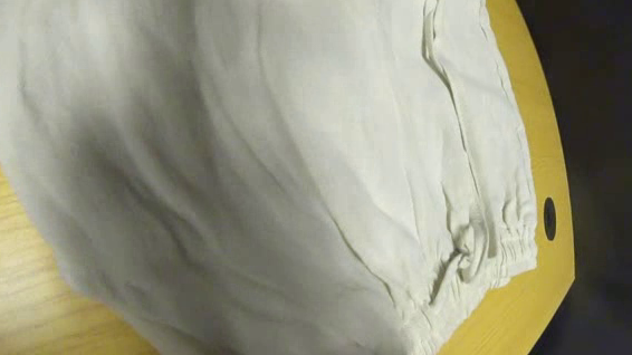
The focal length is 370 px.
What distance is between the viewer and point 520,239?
0.251m

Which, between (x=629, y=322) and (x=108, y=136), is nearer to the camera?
(x=108, y=136)

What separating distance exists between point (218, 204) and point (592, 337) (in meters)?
0.644

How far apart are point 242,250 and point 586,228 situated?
1.965 feet

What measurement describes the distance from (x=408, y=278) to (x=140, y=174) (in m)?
0.139

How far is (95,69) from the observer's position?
0.353ft

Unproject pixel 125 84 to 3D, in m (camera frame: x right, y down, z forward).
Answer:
(-0.070, -0.041, 0.115)

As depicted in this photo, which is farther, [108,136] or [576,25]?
[576,25]

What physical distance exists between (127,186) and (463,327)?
0.787ft

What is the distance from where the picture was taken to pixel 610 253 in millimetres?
438

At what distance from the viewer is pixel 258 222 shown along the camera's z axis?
0.136 m

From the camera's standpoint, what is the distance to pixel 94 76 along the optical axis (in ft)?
0.353

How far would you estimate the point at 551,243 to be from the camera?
15.09 inches

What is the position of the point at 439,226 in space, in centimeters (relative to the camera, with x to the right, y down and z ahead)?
(7.2, 3.1, 19.7)

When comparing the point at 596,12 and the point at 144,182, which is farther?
the point at 596,12

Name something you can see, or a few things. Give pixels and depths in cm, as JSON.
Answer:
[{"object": "trousers", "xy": [245, 109], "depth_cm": 13.9}, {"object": "elasticated waist", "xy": [474, 255], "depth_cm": 20.5}]

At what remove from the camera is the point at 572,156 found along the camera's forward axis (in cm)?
46.7

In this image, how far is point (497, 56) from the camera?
0.290m
